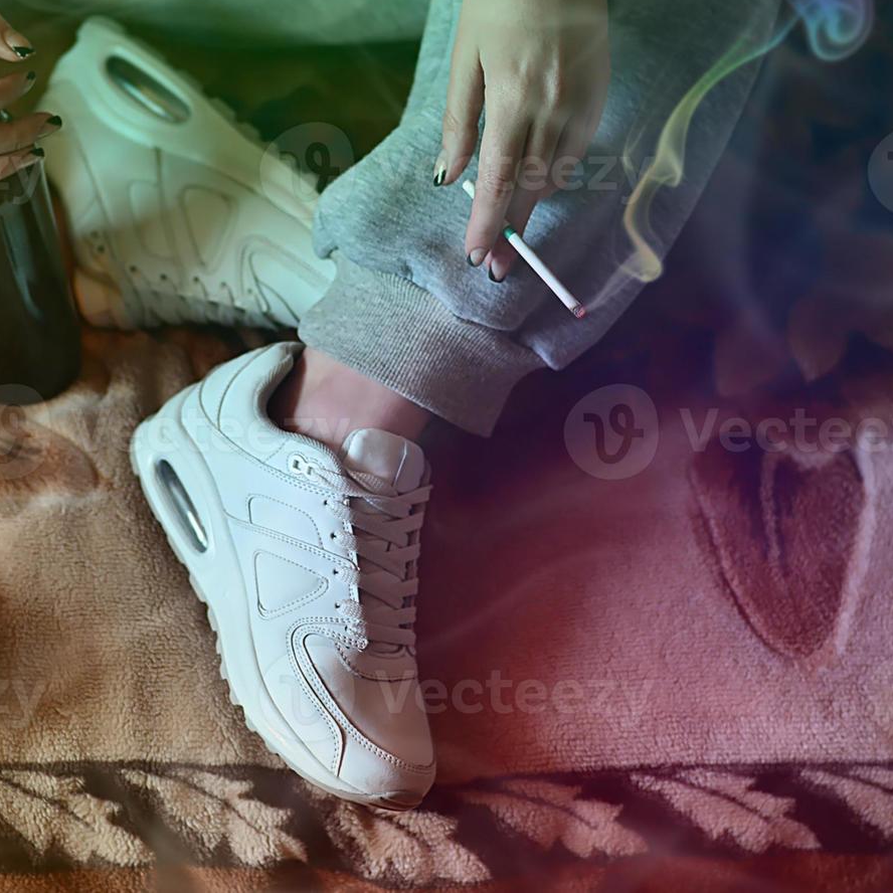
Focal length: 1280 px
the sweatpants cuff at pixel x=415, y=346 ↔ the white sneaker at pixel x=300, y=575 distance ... 13 cm
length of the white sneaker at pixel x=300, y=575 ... 25 cm
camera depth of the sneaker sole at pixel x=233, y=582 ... 68 cm
